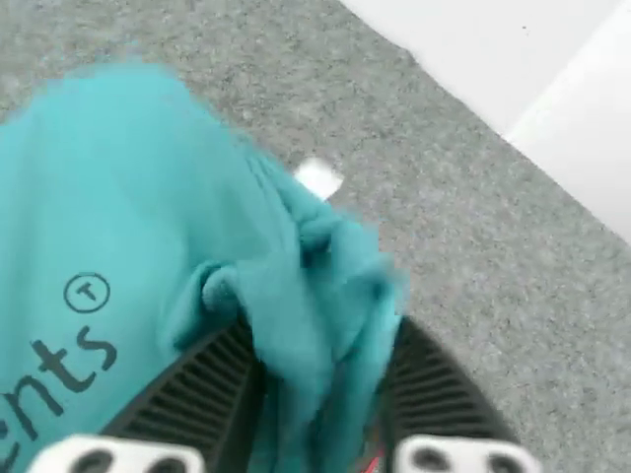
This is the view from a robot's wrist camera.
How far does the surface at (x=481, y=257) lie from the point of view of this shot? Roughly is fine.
About 11 inches from the camera.
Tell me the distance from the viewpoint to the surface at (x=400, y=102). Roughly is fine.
I'd say 13 inches.
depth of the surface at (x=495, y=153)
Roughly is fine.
13 inches from the camera.
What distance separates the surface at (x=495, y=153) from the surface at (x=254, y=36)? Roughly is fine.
Somewhere around 8 inches.
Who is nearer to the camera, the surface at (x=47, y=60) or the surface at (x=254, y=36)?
The surface at (x=47, y=60) is closer to the camera.
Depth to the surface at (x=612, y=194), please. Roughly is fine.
The surface at (x=612, y=194) sits about 13 inches away.
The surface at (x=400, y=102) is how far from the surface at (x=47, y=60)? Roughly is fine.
9 inches or so.
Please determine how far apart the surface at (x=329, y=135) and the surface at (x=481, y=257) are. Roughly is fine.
Looks like 5 inches.
